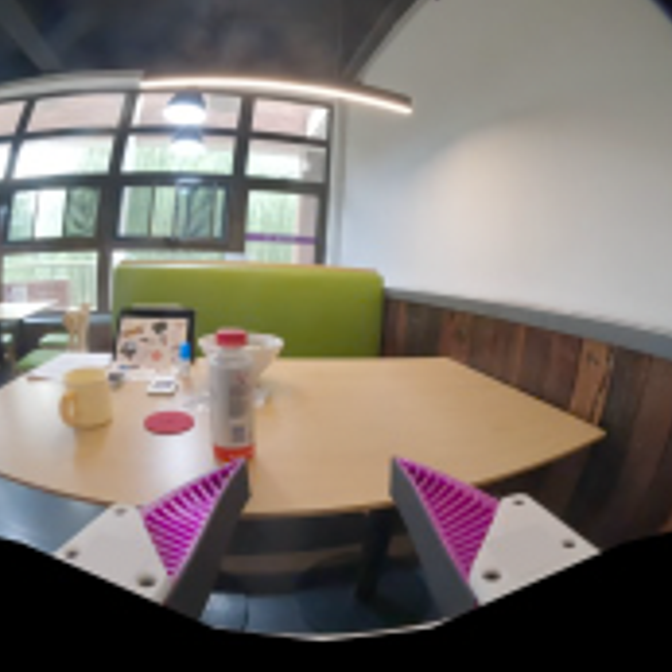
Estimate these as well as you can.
depth of the pale wooden table located at (355,425) (cm) ... 58.2
the plain white wall located at (569,153) or the red cap located at (231,339) in front ... red cap
camera-to-point (320,118) distance (cm) ... 318.7
less depth (point (421,262) vs point (580,339)) ... point (580,339)
depth diff point (145,184) - point (370,604) (cm) ... 184.3
farther from viewpoint point (149,165) vs point (231,266) ... point (149,165)
distance the red cap located at (231,339) to the pale wooden table located at (355,425) (cm) ... 28.7
